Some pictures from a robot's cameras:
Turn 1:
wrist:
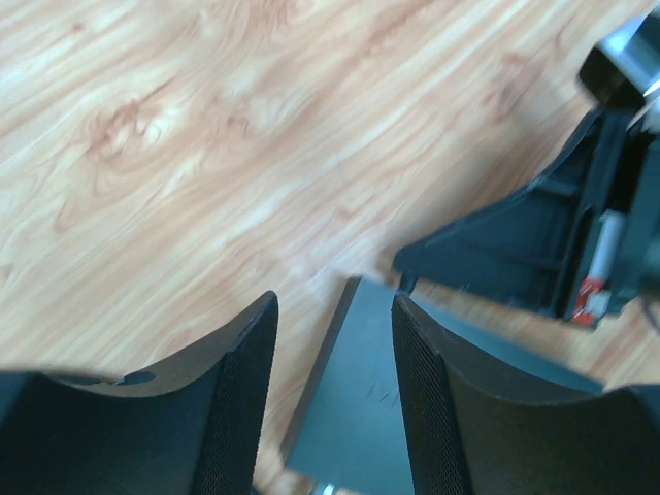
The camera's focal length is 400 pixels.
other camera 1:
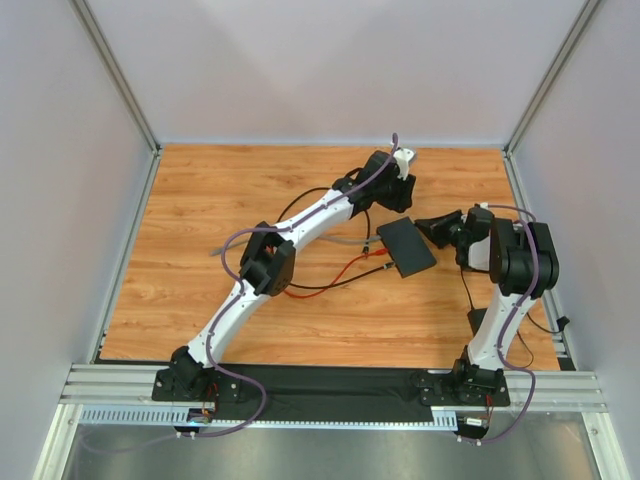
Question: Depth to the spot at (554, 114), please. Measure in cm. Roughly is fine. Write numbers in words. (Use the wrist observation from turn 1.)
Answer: twenty-seven centimetres

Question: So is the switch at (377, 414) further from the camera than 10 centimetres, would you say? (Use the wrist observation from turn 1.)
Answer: yes

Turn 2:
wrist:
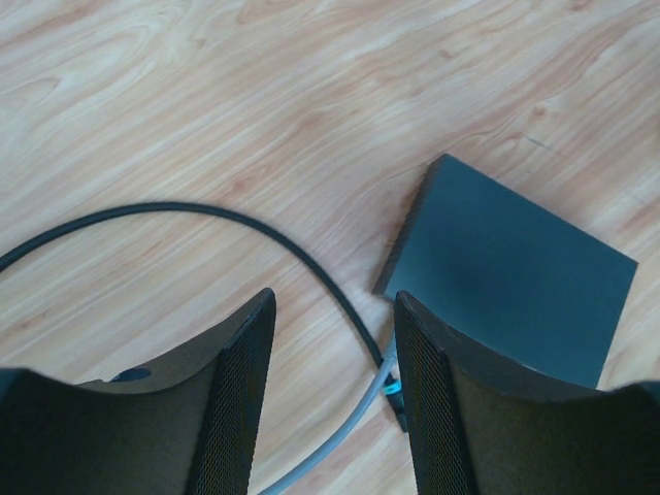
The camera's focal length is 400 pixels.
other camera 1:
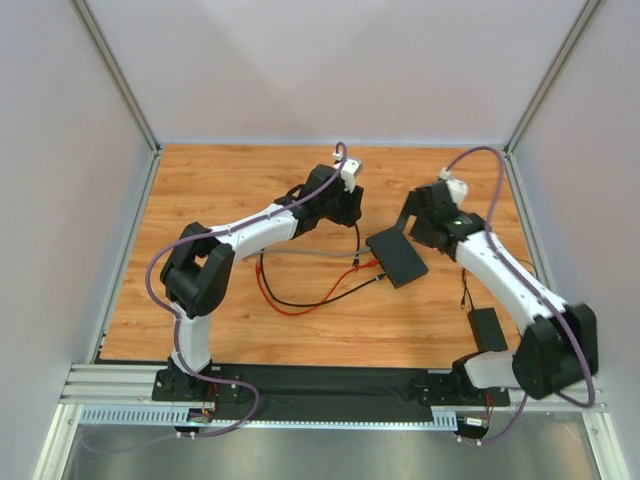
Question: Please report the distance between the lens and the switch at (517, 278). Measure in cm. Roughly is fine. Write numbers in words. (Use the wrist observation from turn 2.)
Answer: twenty-six centimetres

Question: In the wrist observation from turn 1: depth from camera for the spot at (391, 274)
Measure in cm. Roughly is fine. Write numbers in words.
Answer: twenty-three centimetres

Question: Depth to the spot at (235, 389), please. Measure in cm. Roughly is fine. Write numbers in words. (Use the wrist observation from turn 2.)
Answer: nine centimetres

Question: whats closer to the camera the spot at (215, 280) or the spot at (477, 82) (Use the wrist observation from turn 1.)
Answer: the spot at (215, 280)

